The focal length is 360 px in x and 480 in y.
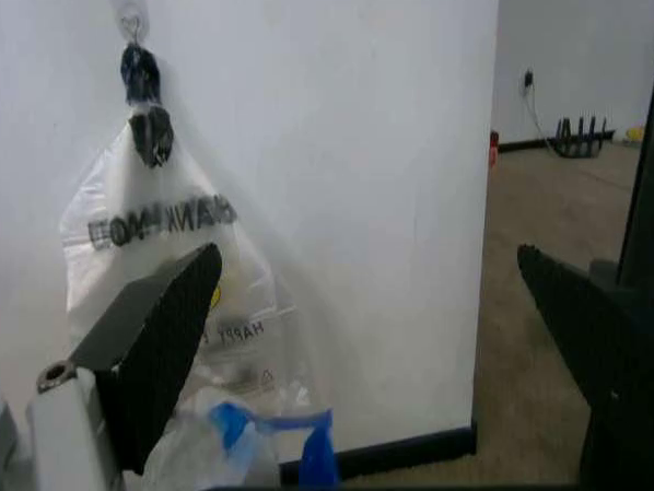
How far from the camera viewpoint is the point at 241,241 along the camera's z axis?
50.8cm

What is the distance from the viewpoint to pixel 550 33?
2.36m

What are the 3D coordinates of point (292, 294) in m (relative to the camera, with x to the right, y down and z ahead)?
(-0.056, 0.061, 0.591)

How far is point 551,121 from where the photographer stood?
2481mm

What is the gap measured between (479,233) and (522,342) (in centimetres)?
50.8

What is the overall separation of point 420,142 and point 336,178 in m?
0.14

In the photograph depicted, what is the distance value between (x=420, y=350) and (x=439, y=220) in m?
0.18

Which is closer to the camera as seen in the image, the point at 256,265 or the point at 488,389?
the point at 256,265

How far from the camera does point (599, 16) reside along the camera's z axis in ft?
7.71

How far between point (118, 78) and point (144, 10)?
0.252 feet

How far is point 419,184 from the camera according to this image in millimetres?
571

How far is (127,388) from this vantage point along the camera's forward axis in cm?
7.2

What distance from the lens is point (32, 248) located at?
20.77 inches

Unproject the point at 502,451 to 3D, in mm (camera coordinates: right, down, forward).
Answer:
(361, 317, 719)

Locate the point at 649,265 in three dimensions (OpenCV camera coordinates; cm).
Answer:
(41.0, 1.9, 44.3)

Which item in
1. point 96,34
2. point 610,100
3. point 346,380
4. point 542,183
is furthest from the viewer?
point 610,100

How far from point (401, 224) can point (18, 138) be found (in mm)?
562

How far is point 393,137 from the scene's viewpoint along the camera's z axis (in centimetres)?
54.7

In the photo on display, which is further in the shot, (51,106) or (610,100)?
(610,100)

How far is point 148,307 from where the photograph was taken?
0.279ft

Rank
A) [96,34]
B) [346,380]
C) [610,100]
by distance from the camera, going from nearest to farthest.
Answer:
[96,34]
[346,380]
[610,100]

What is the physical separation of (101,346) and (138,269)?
0.49 meters

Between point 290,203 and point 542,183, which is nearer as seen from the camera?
point 290,203
